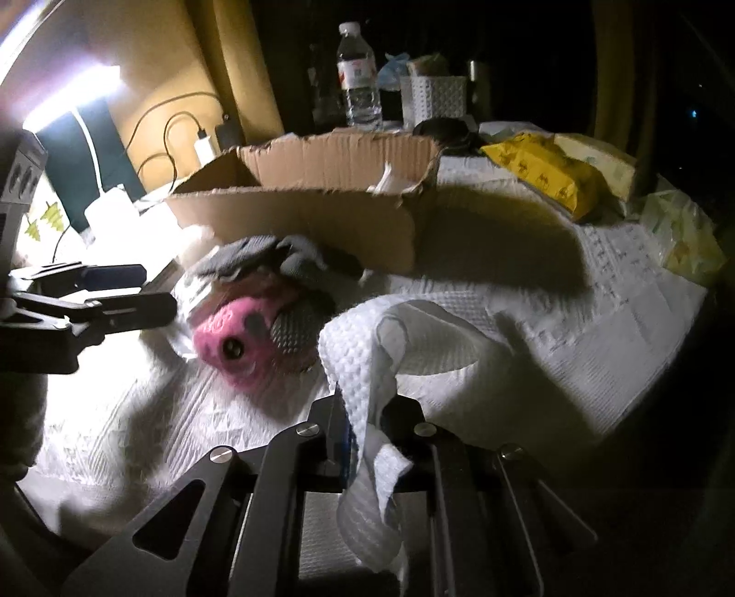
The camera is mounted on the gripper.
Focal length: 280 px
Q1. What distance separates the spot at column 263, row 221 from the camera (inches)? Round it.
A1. 8 inches

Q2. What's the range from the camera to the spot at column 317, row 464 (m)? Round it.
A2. 0.07 meters

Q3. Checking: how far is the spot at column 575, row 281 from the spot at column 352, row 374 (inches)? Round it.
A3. 8 inches

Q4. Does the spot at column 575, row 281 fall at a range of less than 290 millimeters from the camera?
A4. yes

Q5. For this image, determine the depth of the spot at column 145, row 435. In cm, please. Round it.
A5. 13 centimeters

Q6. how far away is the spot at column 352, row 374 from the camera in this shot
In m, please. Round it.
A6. 0.08 meters

